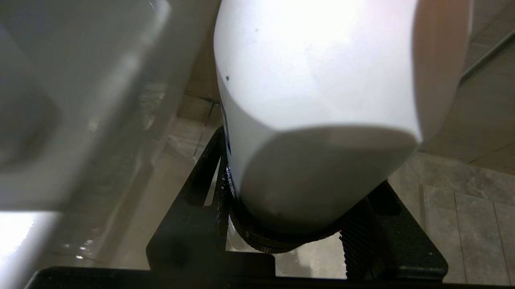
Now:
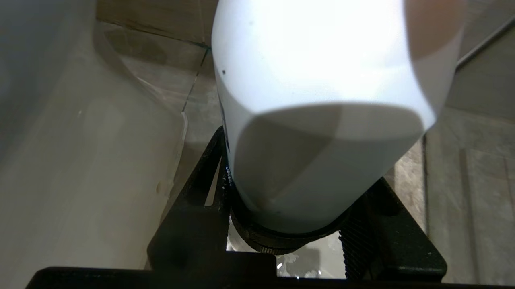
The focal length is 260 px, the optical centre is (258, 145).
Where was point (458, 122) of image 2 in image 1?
[418, 162]
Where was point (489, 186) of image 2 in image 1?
[442, 216]
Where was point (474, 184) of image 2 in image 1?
[430, 214]
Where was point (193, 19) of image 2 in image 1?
[203, 82]
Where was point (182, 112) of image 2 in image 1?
[193, 157]
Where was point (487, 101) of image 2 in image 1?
[438, 146]
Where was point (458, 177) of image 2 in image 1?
[417, 209]
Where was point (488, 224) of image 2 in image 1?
[440, 248]
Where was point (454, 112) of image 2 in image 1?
[415, 154]
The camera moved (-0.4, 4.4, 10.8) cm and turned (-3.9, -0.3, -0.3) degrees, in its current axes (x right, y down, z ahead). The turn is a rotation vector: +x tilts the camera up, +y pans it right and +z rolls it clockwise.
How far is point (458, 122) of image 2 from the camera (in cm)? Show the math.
Same point in image 1: (418, 162)
Lens distortion: small
Corrected for the turn = (418, 162) rotated by (3.9, 0.3, 0.3) degrees = (419, 145)
Parallax in x = 419 − 458 = -39 px
Pixels from centre = 419 − 258 = 161 px
Depth = (focal length × move right − pixels from centre × move ahead) / parallax = (260 × (-0.4) − 161 × 10.8) / (-39) = (-104 − 1738.8) / (-39) = -1842.8 / (-39) = 47.3 cm
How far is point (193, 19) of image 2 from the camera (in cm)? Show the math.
Same point in image 1: (203, 82)
Lens distortion: small
Corrected for the turn = (203, 82) rotated by (3.9, 0.3, 0.3) degrees = (204, 63)
Parallax in y = 63 − 19 = 44 px
Pixels from centre = 63 − 145 = -82 px
Depth = (focal length × move down − pixels from centre × move ahead) / parallax = (260 × 4.4 − (-82) × 10.8) / 44 = (1144 − (-885.6)) / 44 = 2029.6 / 44 = 46.1 cm
